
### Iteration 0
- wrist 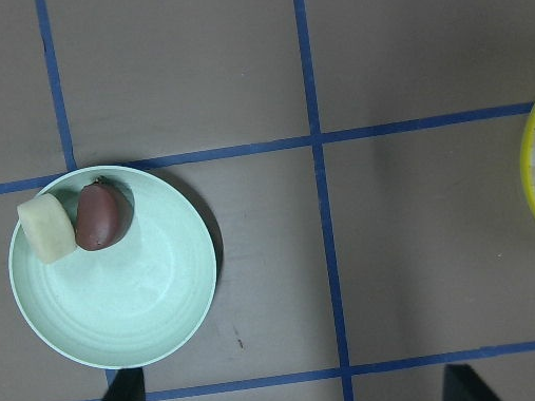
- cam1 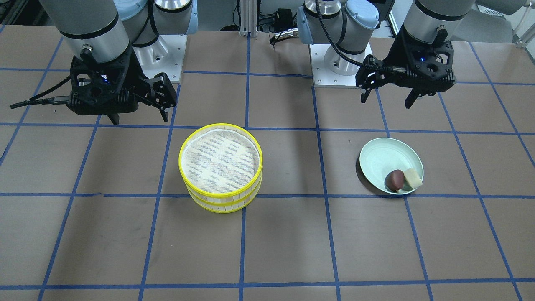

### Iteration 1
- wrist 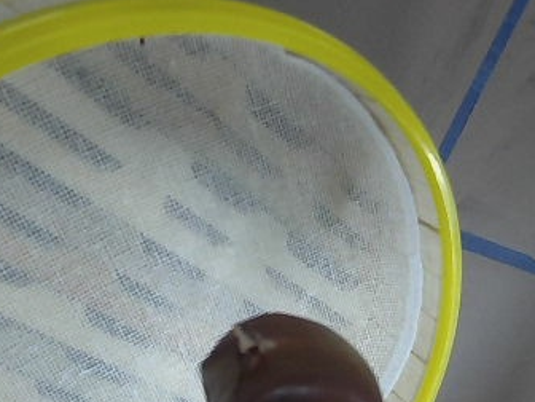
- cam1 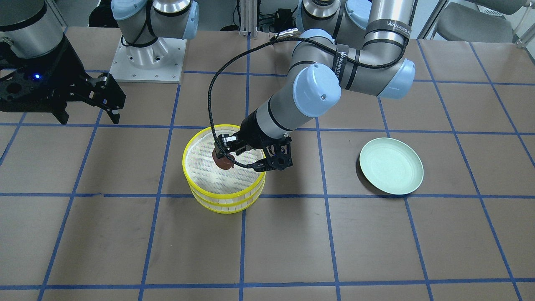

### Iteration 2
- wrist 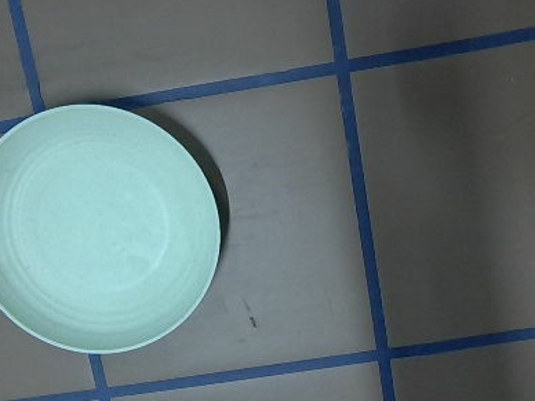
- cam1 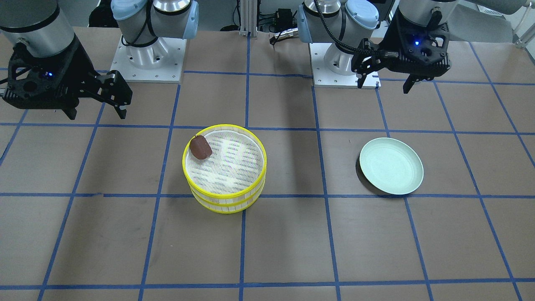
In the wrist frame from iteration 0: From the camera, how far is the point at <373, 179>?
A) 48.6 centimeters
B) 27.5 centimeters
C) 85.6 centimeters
A)
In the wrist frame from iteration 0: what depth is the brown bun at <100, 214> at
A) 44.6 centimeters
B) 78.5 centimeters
A)
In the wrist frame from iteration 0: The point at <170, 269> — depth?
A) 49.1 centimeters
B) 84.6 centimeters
A)
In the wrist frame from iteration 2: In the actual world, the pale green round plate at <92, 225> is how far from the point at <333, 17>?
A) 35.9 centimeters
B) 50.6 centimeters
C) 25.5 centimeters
C)
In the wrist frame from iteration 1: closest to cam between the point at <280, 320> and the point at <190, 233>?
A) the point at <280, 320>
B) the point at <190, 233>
A)
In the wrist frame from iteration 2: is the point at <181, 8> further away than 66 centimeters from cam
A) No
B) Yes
A)
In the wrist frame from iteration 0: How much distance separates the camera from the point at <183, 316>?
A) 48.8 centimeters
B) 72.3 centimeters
A)
